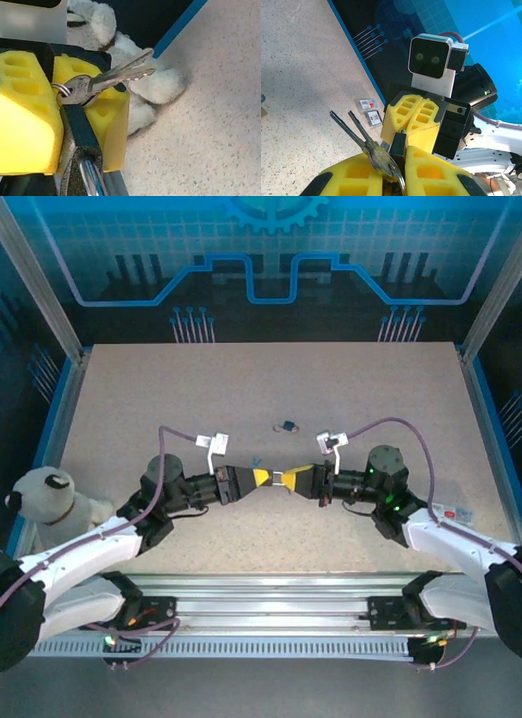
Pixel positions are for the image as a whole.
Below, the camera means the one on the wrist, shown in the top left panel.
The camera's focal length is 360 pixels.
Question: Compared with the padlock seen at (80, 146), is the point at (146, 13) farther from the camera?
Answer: Yes.

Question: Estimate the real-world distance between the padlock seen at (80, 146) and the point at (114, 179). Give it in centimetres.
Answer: 45.3 centimetres.

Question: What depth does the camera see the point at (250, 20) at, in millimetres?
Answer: 520 millimetres.

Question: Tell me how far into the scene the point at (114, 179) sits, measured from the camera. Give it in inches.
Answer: 21.4 inches.

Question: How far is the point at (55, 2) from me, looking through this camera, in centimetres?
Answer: 17.9 centimetres.

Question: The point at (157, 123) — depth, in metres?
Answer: 0.544 metres.

